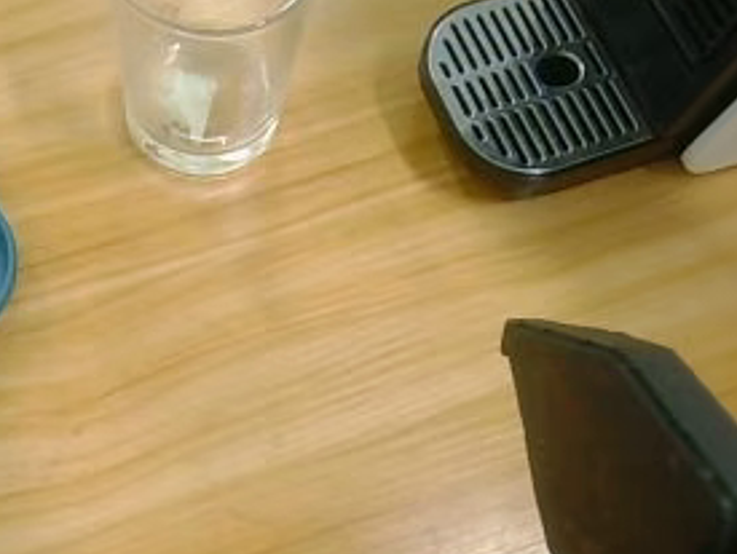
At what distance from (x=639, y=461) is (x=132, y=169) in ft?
0.903

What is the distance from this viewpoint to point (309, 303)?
32.1 centimetres

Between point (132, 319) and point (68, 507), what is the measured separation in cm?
7.7

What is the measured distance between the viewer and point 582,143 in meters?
0.350

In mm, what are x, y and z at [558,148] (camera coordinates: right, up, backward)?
(72, 48, -349)

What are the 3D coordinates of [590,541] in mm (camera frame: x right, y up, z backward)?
(27, -33, -101)

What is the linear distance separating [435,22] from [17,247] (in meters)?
0.193

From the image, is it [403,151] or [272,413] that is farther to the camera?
[403,151]

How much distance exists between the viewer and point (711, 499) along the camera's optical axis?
0.268 ft

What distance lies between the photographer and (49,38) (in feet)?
1.139

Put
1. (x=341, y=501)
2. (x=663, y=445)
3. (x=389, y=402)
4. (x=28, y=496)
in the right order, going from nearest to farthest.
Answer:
(x=663, y=445)
(x=28, y=496)
(x=341, y=501)
(x=389, y=402)

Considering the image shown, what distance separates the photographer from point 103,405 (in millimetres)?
283

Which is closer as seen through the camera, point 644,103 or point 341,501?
point 341,501

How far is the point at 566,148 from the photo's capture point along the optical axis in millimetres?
349

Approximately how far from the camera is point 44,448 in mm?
270

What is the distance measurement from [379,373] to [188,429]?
0.255 feet

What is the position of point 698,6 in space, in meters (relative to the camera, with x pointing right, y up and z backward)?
(0.111, 0.091, -0.330)

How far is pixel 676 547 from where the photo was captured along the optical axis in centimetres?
8.6

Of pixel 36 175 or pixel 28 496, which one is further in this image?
pixel 36 175

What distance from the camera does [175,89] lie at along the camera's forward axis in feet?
0.956

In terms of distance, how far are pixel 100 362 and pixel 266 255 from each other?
3.16 inches

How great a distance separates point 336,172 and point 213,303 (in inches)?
3.15

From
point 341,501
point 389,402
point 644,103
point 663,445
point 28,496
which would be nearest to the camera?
point 663,445
